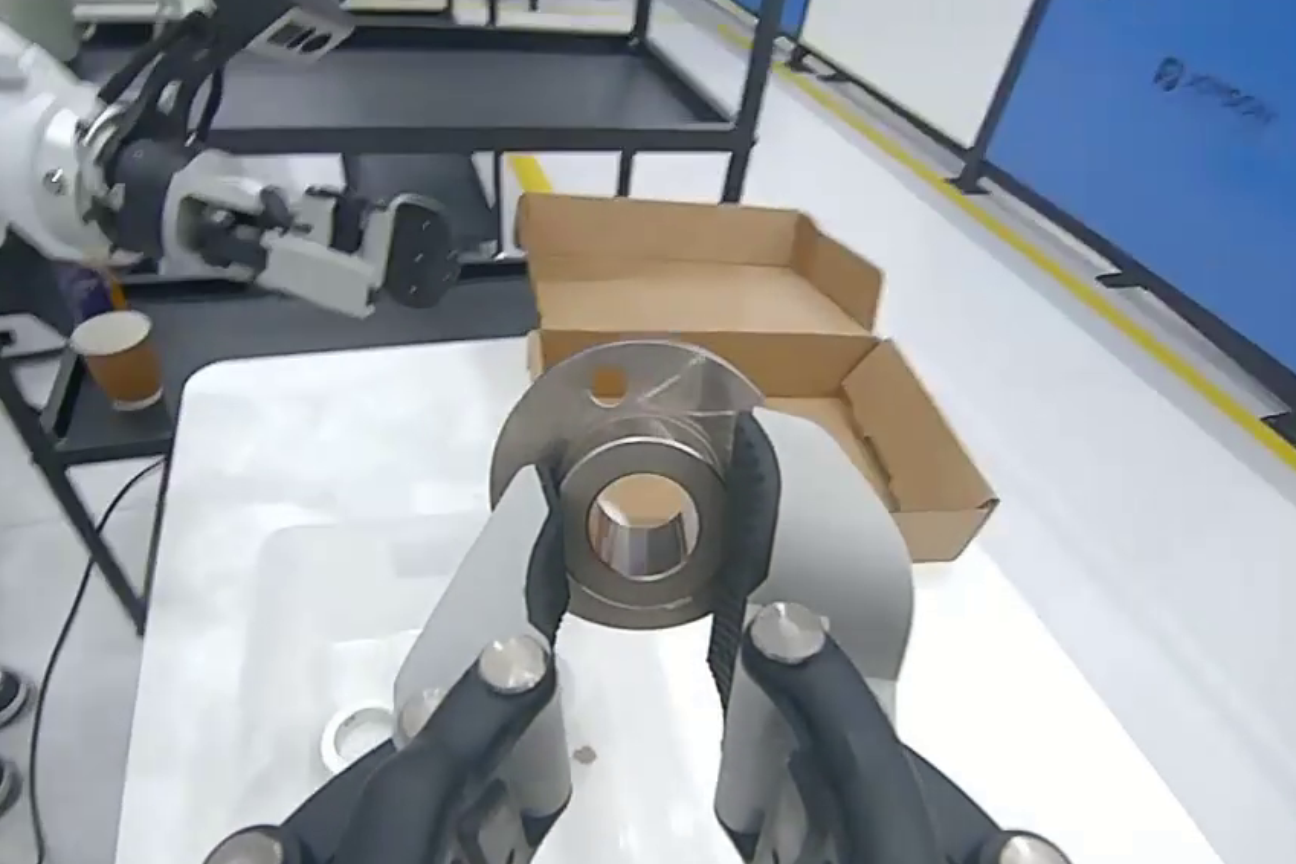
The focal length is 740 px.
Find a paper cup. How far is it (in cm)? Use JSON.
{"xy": [122, 359], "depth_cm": 81.8}
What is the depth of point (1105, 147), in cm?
220.4
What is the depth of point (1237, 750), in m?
1.11
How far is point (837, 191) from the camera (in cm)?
256.3
